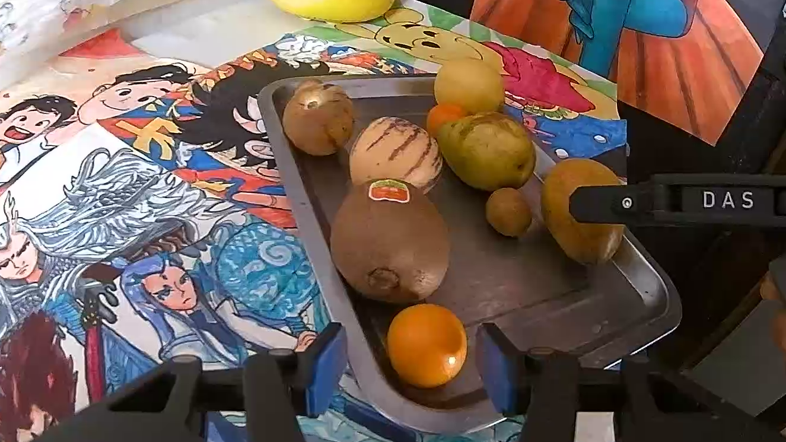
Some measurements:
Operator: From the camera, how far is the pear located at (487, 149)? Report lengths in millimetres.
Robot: Around 262mm.
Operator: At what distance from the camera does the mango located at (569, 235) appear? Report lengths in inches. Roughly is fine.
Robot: I'd estimate 9in.
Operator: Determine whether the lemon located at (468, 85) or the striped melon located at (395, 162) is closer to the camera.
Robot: I'd say the striped melon.
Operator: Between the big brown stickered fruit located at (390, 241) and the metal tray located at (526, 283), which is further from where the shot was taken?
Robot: That would be the metal tray.
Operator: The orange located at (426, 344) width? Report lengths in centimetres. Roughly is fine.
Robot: I'd say 3cm.
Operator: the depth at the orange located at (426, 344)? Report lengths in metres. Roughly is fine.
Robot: Roughly 0.17m from the viewpoint.
